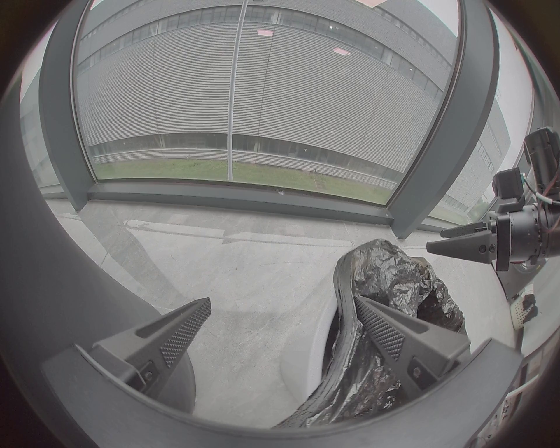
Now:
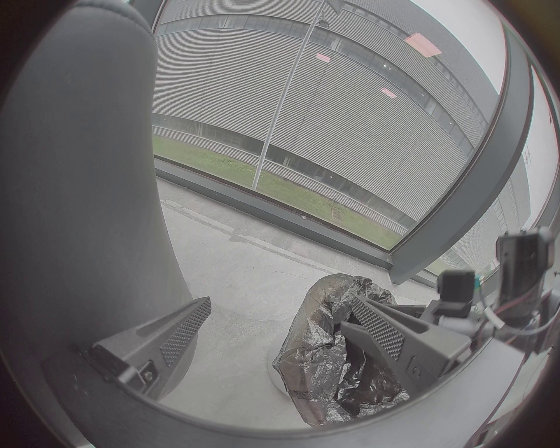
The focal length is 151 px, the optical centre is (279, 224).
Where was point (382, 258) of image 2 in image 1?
[380, 215]
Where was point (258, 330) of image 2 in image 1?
[261, 340]
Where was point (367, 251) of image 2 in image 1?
[363, 211]
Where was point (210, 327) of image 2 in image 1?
[205, 353]
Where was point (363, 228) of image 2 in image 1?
[352, 187]
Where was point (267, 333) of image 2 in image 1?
[272, 342]
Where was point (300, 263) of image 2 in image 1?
[291, 247]
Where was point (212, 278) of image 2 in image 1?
[192, 295]
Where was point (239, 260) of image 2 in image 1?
[218, 264]
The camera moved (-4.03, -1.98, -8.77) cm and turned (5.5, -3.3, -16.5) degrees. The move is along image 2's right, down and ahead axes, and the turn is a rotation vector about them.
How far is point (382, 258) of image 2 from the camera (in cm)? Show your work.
Same point in image 1: (380, 215)
Lens distortion: too large to triangulate
Depth ≈ 62.8 cm
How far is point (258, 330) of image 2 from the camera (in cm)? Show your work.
Same point in image 1: (261, 340)
Lens distortion: too large to triangulate
Depth ≈ 33.1 cm
